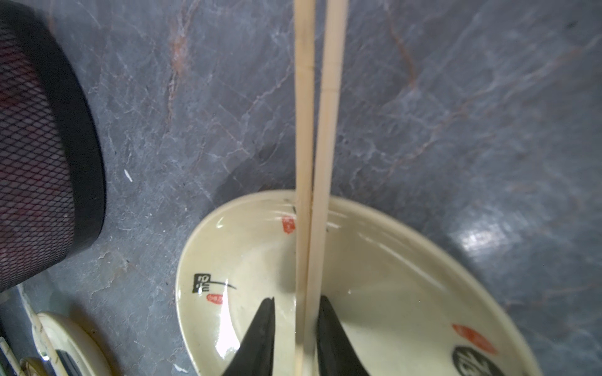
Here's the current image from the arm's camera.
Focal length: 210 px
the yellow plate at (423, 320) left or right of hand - Right
